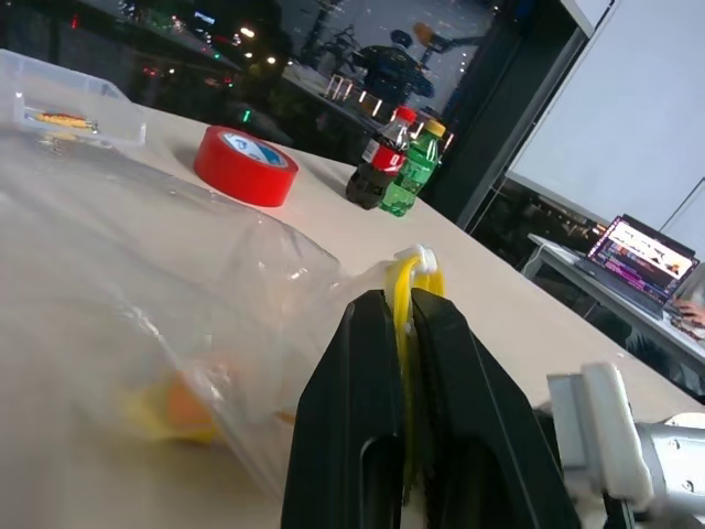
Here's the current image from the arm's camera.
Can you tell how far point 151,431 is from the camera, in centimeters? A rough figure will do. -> Point 151,431 sits about 16 centimeters away.
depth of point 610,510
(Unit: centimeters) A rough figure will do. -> Depth: 14 centimeters.
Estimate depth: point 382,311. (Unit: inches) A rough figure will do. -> Depth: 3 inches.
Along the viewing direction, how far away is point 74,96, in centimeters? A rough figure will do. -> Point 74,96 sits about 40 centimeters away.
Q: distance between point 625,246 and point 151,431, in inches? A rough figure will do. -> ~48 inches
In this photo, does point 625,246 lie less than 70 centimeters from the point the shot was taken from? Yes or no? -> No.
